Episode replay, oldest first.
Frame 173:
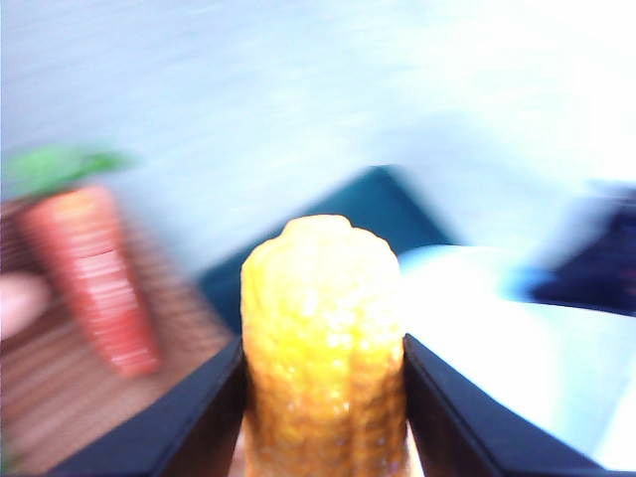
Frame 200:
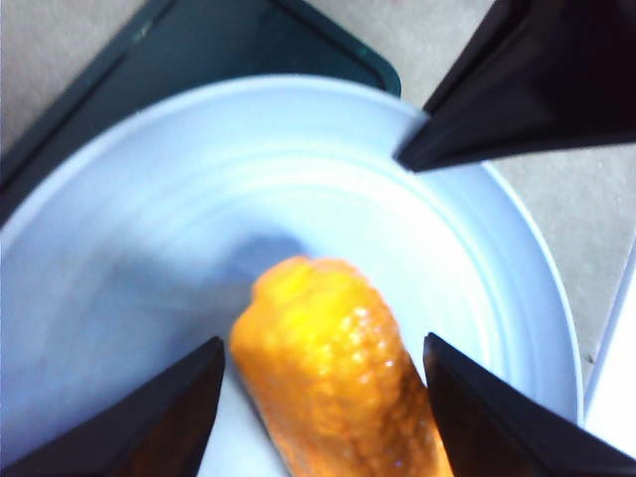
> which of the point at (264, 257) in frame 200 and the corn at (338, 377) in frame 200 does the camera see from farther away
The point at (264, 257) in frame 200, by depth.
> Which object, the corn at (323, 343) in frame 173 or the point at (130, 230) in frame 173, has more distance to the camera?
The point at (130, 230) in frame 173 is deeper.
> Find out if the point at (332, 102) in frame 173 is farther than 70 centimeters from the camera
No
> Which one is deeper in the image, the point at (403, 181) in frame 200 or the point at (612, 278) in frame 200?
I'd go with the point at (612, 278) in frame 200.
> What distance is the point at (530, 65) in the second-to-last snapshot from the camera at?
About 70.6 centimeters.
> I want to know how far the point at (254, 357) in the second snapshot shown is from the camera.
The camera is 12.2 centimeters from the point at (254, 357) in the second snapshot shown.
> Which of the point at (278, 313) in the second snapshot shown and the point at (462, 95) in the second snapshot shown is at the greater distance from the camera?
The point at (462, 95) in the second snapshot shown is further.
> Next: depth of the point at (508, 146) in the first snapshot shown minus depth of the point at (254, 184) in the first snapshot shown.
It's 14.6 centimeters farther away.
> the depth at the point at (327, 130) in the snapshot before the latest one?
The depth is 52.2 centimeters.
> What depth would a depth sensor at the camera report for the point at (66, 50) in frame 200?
Approximately 27.2 centimeters.
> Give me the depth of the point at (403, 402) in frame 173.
Roughly 10.7 centimeters.
